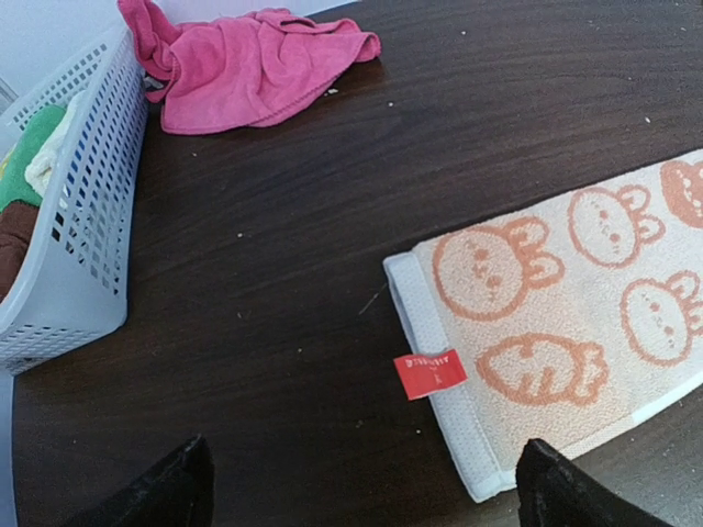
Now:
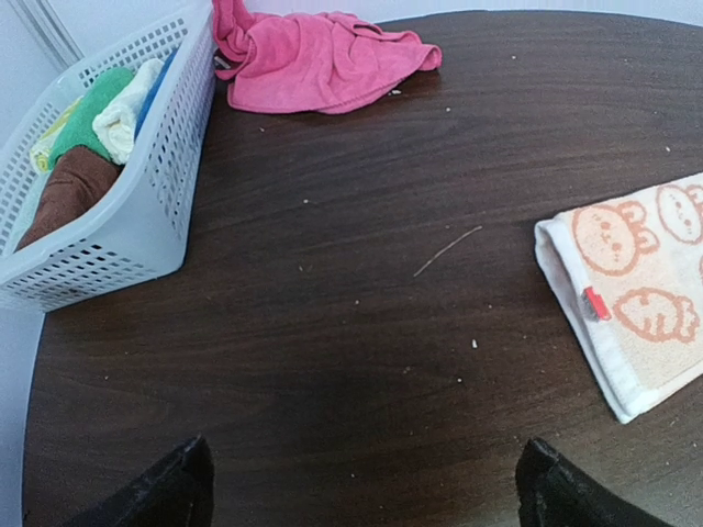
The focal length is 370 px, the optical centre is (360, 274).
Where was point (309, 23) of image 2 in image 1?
[232, 28]
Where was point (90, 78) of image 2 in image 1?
[25, 120]
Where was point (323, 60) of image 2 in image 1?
[251, 67]
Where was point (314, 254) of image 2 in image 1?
[252, 297]
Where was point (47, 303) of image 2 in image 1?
[12, 369]
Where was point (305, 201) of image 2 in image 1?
[240, 235]
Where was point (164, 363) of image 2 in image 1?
[122, 426]
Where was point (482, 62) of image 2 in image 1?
[428, 42]
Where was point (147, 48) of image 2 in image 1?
[75, 81]
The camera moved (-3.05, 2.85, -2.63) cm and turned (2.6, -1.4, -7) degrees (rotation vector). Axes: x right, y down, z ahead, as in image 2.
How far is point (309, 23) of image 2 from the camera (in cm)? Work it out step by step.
Same point in image 1: (232, 28)
Lens distortion: too large to triangulate
Depth by eye ≈ 31.5 cm
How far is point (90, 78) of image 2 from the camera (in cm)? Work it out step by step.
Same point in image 1: (25, 120)
Lens distortion: too large to triangulate
Depth by eye ≈ 34.0 cm
